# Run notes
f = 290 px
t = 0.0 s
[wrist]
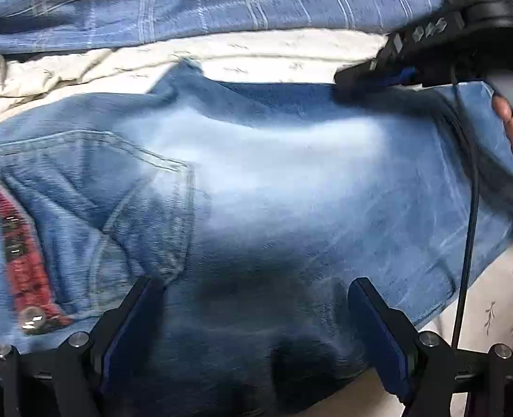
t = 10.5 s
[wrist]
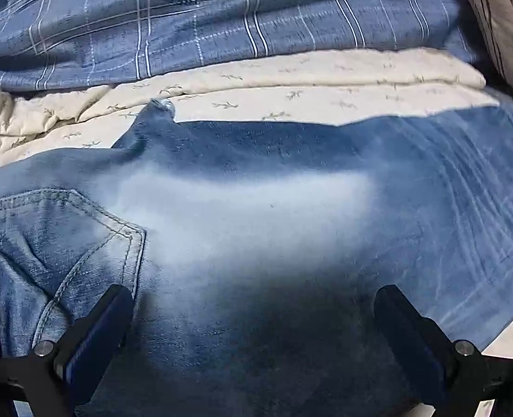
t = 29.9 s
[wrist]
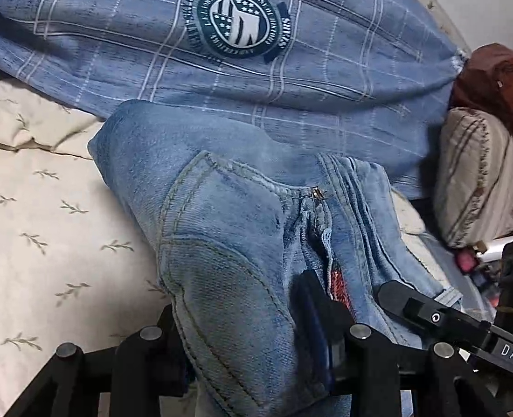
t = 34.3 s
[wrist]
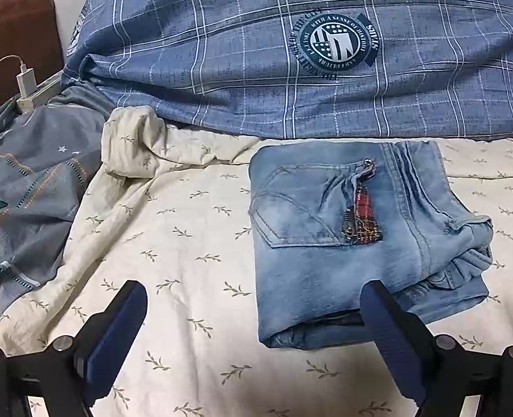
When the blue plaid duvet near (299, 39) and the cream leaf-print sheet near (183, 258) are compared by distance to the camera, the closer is the cream leaf-print sheet.
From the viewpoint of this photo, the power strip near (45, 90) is 43.9 centimeters away.
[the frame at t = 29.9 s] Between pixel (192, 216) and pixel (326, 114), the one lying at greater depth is pixel (326, 114).
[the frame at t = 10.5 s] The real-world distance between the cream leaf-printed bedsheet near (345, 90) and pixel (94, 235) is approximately 28.6 centimeters.
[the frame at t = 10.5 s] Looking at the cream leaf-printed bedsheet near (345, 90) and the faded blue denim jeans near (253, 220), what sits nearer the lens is the faded blue denim jeans.
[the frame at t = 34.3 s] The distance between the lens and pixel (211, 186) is 38.8 centimeters.
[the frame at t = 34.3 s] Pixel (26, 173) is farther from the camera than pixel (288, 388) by 11.9 centimeters.
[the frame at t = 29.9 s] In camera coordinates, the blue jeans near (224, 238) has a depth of 11.4 centimeters.
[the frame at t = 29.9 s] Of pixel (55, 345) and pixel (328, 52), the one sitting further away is pixel (328, 52).
